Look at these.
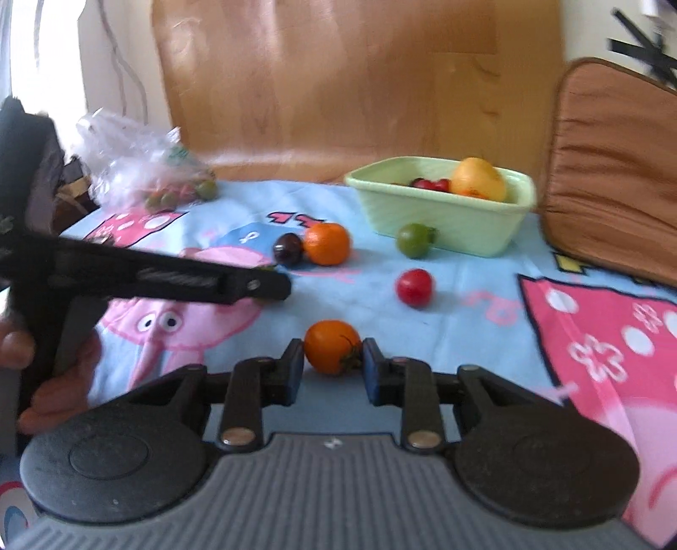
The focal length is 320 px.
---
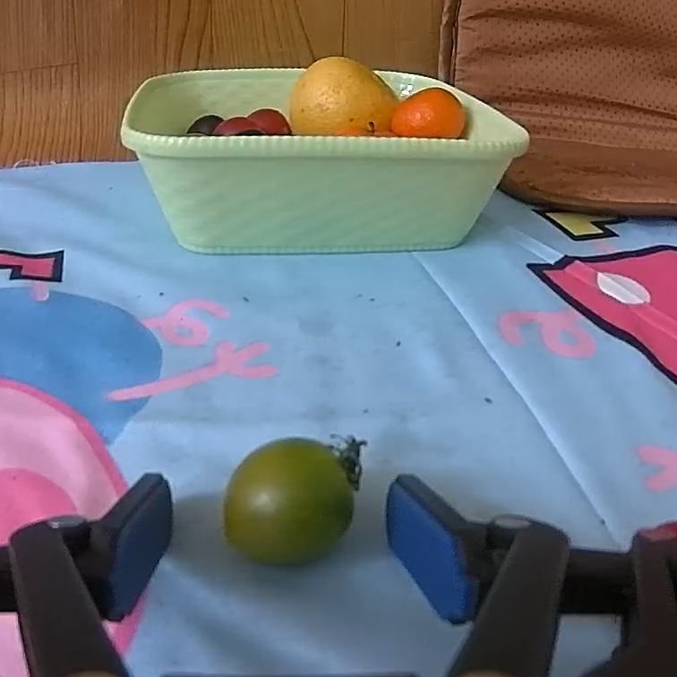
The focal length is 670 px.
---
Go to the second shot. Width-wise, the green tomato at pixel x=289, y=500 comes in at 3 cm.
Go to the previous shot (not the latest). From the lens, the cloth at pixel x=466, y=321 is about 18 cm away.
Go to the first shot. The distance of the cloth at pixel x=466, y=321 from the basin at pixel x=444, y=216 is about 9 cm.
